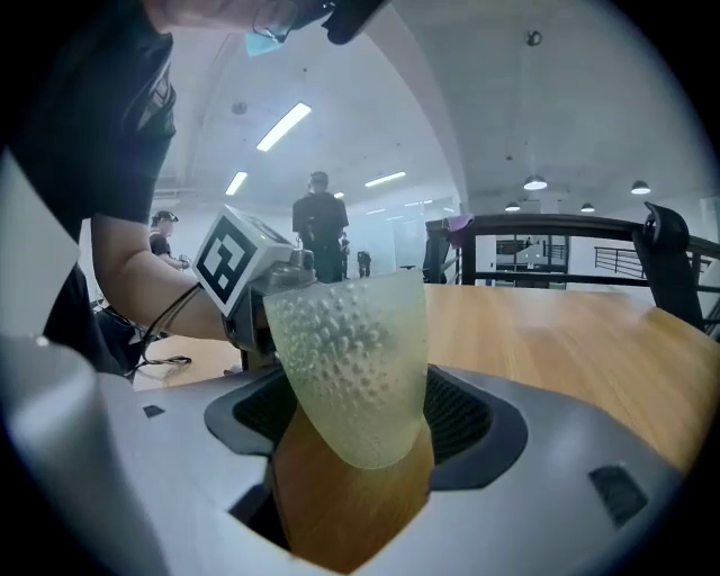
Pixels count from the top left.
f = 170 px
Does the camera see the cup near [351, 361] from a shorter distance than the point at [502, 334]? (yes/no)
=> yes
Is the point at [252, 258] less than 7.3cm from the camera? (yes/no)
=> no
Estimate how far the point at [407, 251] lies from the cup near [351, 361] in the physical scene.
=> around 5331mm
